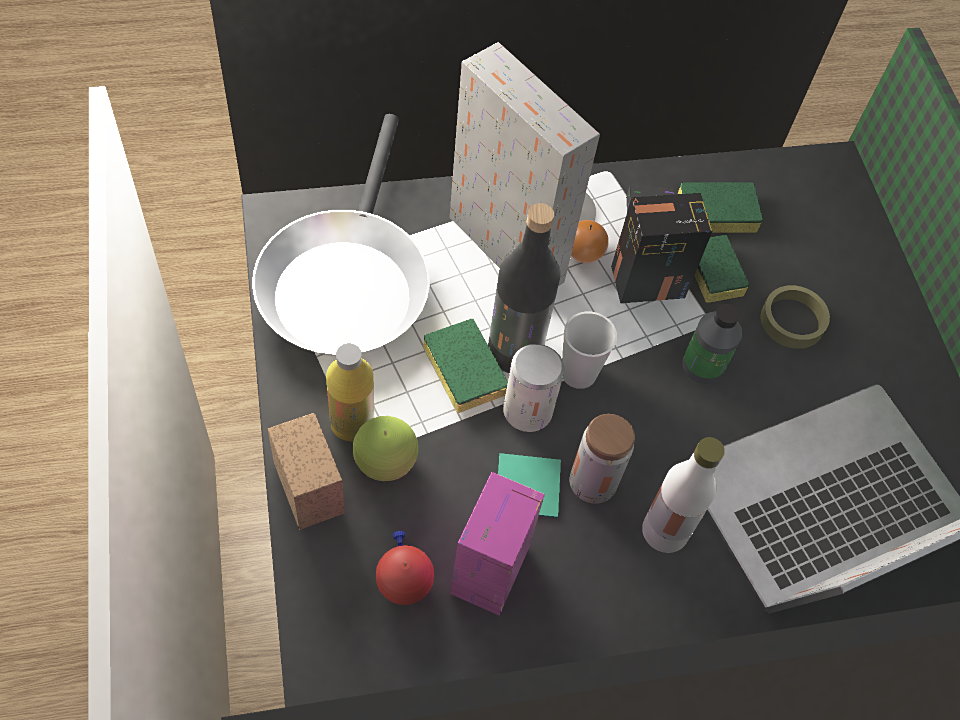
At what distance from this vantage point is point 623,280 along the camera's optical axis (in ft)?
5.14

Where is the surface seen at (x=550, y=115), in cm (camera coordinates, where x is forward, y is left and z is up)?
(134.9, -8.5, 29.4)

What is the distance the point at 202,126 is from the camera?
9.272 ft

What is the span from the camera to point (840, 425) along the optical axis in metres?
1.50

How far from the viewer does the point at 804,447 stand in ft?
4.86

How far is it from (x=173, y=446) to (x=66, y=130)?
1.40 metres

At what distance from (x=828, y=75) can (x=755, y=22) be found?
4.597 feet

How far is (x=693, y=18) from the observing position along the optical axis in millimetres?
1772

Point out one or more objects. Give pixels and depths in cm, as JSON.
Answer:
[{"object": "bottle", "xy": [349, 392], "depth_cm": 134.6}, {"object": "can", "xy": [533, 387], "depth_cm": 137.4}]

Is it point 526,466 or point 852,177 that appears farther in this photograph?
point 852,177

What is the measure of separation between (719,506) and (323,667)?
0.53 meters

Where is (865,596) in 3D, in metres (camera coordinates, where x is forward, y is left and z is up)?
(1.393, -0.480, -0.294)

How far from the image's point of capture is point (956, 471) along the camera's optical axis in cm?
149.4

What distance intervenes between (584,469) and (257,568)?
108.6 cm

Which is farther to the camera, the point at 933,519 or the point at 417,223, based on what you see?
the point at 417,223

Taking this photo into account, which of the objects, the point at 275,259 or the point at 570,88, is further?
the point at 570,88

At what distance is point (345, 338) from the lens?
5.006 ft

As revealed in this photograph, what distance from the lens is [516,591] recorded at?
1.36m
